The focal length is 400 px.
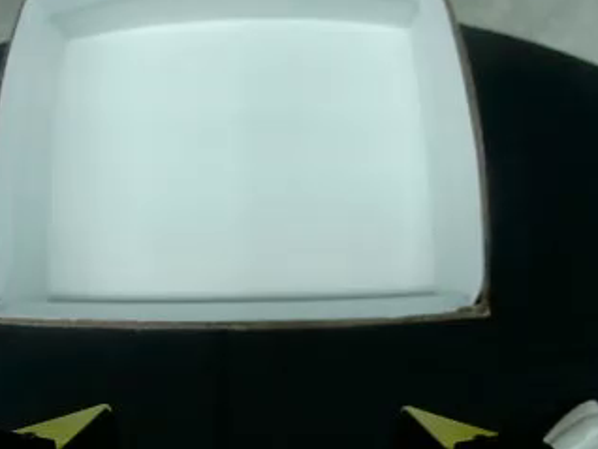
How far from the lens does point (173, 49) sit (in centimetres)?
35.8

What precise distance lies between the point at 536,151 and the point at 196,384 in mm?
434

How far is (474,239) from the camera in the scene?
27.6 cm

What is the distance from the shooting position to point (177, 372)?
0.330 m

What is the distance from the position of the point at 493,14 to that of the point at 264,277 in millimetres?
424

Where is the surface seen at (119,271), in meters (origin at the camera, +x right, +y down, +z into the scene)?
(-0.162, 0.041, 0.333)

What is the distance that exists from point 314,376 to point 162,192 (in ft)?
0.713

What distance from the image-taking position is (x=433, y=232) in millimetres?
360

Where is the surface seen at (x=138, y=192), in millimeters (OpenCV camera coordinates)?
(-146, -31, 342)

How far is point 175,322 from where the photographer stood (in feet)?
0.833

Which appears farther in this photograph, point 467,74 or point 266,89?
point 266,89

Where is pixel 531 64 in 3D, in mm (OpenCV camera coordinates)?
(289, -202, 402)

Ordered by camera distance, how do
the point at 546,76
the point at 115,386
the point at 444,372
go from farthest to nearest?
the point at 546,76 > the point at 444,372 > the point at 115,386

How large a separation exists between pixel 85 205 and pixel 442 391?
0.391m

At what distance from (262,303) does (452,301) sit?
157 millimetres

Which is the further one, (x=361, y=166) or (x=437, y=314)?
(x=361, y=166)

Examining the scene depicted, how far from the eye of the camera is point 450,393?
35.1 cm

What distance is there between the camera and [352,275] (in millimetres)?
352

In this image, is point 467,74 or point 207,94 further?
point 207,94

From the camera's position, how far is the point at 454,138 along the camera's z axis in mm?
306

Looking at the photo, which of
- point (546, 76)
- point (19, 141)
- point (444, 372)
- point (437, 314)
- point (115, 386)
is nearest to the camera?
point (437, 314)

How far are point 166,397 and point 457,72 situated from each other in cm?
37.9

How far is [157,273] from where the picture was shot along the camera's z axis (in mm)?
336
